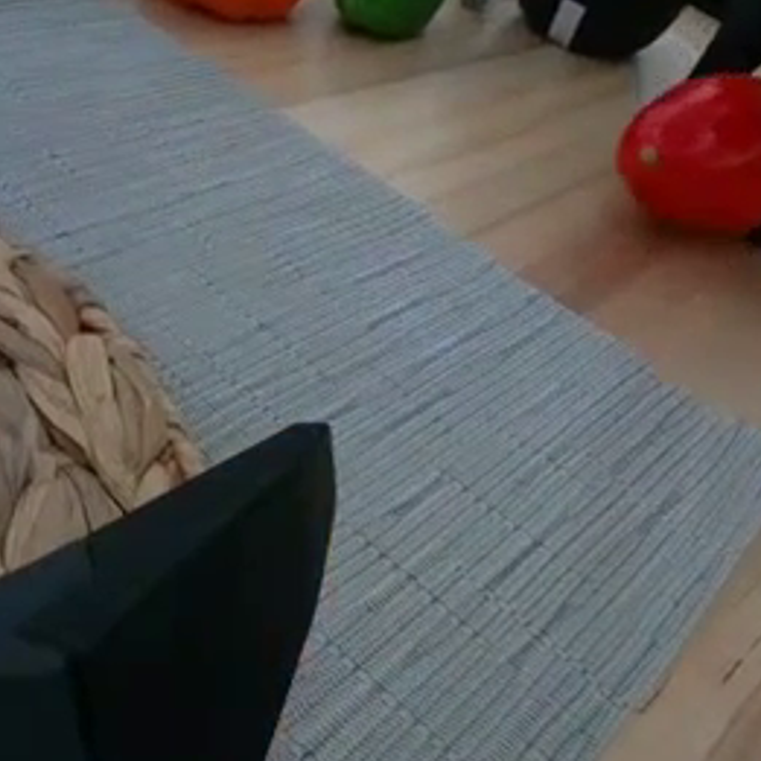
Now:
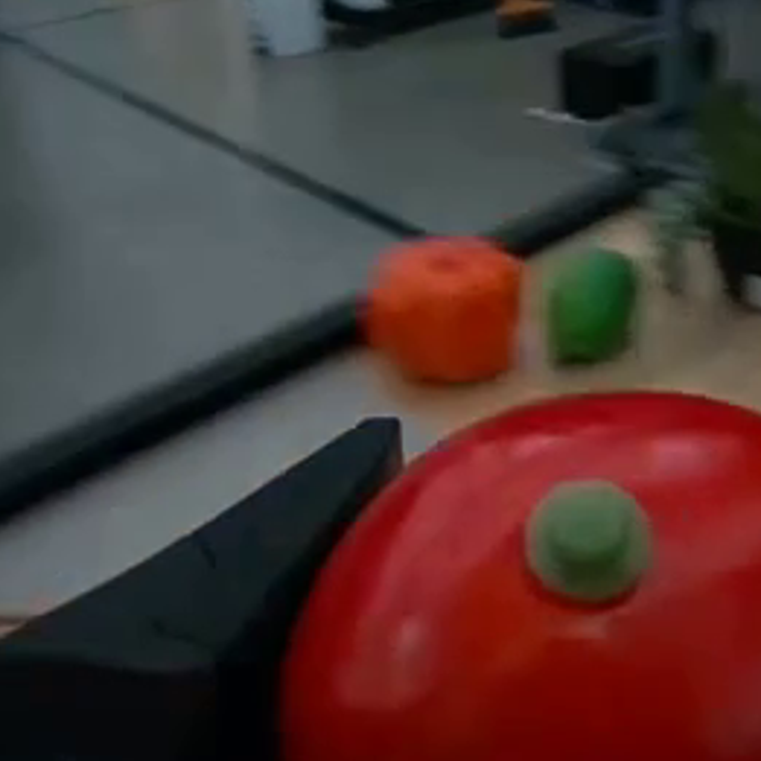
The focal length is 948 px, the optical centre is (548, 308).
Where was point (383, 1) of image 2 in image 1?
out of view
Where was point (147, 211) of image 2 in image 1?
out of view
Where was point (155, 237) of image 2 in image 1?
out of view
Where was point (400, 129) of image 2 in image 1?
out of view
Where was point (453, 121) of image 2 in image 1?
out of view
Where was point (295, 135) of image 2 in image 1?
out of view
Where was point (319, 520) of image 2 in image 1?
on the gripper
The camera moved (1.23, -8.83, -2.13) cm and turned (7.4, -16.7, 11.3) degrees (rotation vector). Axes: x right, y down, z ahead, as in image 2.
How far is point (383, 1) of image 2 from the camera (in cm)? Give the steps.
In image 1: out of view, so can't triangulate
Estimated depth ≈ 404.8 cm
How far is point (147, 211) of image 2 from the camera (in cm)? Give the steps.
In image 1: out of view, so can't triangulate
Estimated depth ≈ 265.1 cm
